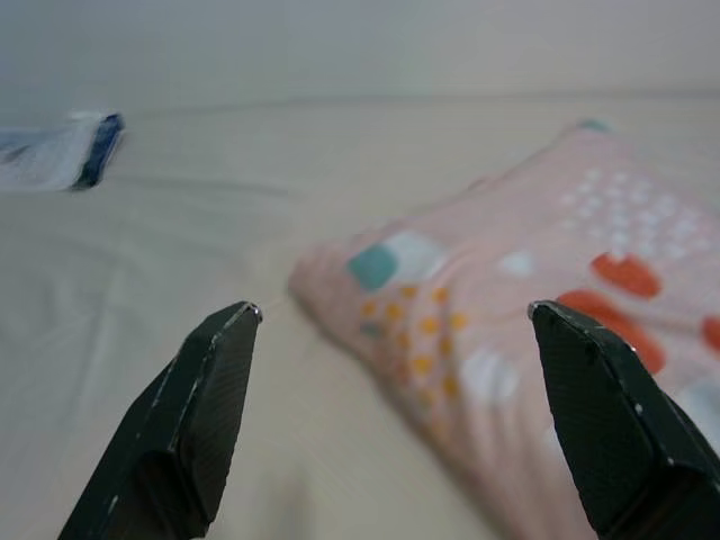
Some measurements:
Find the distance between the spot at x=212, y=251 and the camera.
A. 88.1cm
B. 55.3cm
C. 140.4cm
B
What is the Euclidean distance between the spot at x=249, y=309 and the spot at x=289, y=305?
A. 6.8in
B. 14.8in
B
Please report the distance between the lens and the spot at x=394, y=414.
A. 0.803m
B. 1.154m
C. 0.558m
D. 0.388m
D
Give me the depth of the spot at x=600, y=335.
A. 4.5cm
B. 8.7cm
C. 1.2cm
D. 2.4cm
B
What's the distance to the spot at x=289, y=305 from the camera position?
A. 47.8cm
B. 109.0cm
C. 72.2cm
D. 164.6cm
A
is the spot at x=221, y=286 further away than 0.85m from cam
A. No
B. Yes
A
